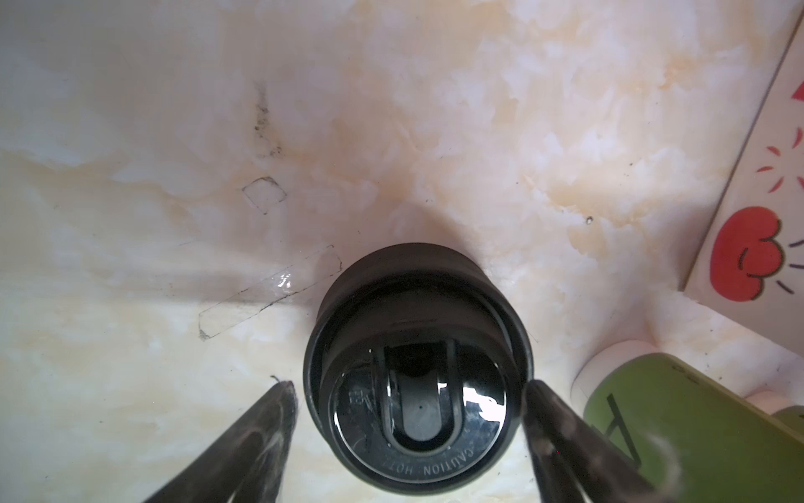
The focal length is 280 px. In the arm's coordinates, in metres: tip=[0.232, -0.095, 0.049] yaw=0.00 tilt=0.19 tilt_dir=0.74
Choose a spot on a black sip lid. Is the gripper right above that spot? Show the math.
Black sip lid: at (420, 367)
Spot straight below the gripper: (404, 402)
Gap right in the image ≈ 0.005 m
Gap up in the image ≈ 0.012 m
Image right, in the arm's axes = (cos(yaw), sin(yaw)) = (cos(0.00), sin(0.00)) = (1.000, 0.000)
Image up, in the arm's axes = (-sin(yaw), cos(yaw)) = (0.000, 1.000)
Move = gap right × image right + gap up × image up = 0.005 × (1.000, 0.000) + 0.012 × (0.000, 1.000) = (0.005, 0.012) m
Target = tip + move = (0.232, -0.095) + (0.005, 0.012) = (0.237, -0.083) m
Distance to move = √(0.005² + 0.012²) = 0.013 m
Lined up (within 0.02 m)? 0.013 < 0.02, so yes
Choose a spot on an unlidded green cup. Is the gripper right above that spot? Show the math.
Unlidded green cup: at (674, 420)
Spot straight below the gripper: (404, 402)
Gap right in the image ≈ 0.119 m
Gap up in the image ≈ -0.030 m
Image right, in the arm's axes = (cos(yaw), sin(yaw)) = (cos(0.00), sin(0.00)) = (1.000, 0.000)
Image up, in the arm's axes = (-sin(yaw), cos(yaw)) = (0.000, 1.000)
Move = gap right × image right + gap up × image up = 0.119 × (1.000, 0.000) + (-0.030) × (0.000, 1.000) = (0.119, -0.030) m
Target = tip + move = (0.232, -0.095) + (0.119, -0.030) = (0.351, -0.125) m
Distance to move = √(0.119² + (-0.030)²) = 0.123 m
Lined up (within 0.02 m)? 0.123 ≥ 0.02, so no
